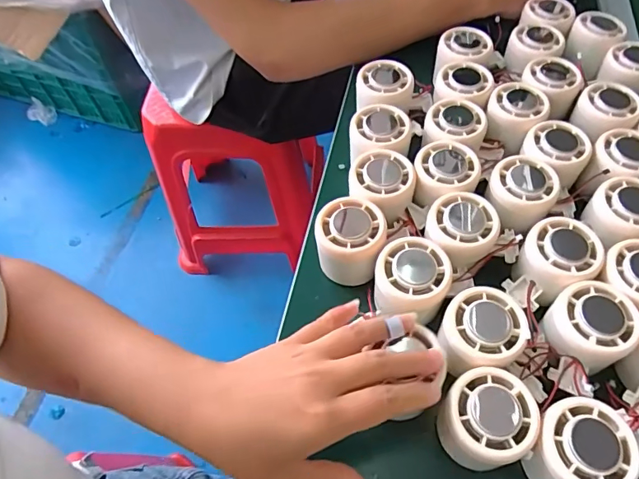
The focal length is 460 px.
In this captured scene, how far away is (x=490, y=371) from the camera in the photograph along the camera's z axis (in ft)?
0.947

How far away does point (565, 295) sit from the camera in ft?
1.038

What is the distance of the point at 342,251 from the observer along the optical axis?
13.57 inches

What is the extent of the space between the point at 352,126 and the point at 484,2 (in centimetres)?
25.1

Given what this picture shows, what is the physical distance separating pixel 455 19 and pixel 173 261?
108.7 centimetres

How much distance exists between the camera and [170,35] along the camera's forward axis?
741 mm

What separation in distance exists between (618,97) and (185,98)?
633mm

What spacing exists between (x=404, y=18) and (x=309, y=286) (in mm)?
311

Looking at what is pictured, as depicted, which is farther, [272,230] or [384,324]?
[272,230]

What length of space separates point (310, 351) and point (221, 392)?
0.055 m

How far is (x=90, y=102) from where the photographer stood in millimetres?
1529

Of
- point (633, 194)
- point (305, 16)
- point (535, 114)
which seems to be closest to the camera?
point (633, 194)

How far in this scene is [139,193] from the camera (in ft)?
4.658

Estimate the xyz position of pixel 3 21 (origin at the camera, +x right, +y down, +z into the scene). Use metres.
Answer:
(-0.749, -0.519, 1.150)

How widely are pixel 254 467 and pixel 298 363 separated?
0.193 ft

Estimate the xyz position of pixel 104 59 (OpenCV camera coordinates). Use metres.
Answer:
(-0.592, -0.499, 1.319)

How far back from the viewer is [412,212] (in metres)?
0.394

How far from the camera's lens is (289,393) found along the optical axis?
255mm

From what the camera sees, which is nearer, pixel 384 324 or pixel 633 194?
pixel 384 324

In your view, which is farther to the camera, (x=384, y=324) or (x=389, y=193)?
(x=389, y=193)

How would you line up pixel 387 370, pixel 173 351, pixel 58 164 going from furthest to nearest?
pixel 58 164
pixel 173 351
pixel 387 370

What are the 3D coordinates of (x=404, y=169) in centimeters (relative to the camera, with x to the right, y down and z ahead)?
(7.2, -5.8, 38.3)

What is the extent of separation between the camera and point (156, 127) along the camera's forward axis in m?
0.905
